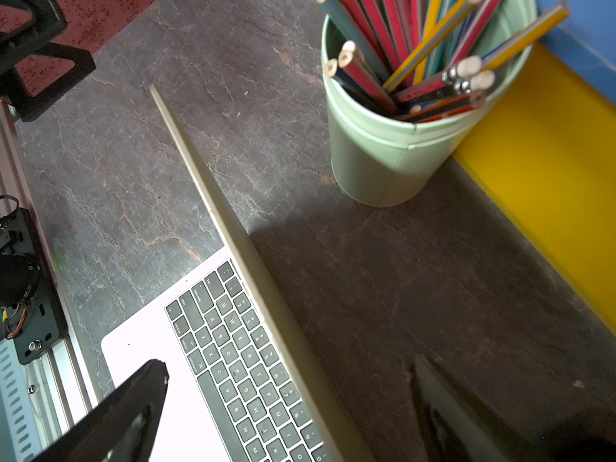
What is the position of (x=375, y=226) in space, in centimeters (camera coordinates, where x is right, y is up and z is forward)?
(7.0, 0.4, 28.2)

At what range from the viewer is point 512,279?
25.9cm

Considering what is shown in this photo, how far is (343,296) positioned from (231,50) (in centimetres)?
33.4

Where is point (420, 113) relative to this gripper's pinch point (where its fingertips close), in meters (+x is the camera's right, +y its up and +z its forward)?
(0.068, 0.107, 0.047)

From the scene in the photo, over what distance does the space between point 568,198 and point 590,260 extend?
0.052m

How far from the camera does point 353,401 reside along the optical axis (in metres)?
0.259

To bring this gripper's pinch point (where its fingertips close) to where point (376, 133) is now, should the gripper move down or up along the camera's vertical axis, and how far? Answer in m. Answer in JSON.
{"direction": "up", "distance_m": 0.100}

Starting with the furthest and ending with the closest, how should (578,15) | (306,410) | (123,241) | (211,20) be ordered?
(211,20) → (123,241) → (306,410) → (578,15)

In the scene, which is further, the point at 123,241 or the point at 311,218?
the point at 123,241

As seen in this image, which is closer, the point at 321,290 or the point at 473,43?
the point at 473,43

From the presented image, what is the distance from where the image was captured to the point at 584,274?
0.242m

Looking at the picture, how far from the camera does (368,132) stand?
0.151m

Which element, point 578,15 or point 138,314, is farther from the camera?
point 138,314

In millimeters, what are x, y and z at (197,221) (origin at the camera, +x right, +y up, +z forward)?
(-139, 11, 311)

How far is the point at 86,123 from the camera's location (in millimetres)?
361

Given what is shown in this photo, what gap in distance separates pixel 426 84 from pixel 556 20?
51 mm

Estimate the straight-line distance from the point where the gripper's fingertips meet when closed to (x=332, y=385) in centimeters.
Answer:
19.4

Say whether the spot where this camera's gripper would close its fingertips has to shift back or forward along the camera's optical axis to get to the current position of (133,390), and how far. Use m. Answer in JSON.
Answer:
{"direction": "back", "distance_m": 0.021}

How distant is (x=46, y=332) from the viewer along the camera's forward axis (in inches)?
11.94

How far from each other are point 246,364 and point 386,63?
284 millimetres

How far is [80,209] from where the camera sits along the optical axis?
33.7 centimetres

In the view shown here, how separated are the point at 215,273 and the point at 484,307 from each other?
27.2 centimetres

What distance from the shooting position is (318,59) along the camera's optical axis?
12.73 inches

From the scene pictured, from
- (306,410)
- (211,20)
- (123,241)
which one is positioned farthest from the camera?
(211,20)

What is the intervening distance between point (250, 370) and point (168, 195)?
224mm

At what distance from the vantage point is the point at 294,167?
304 millimetres

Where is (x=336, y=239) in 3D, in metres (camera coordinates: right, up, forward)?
(0.029, -0.008, 0.285)
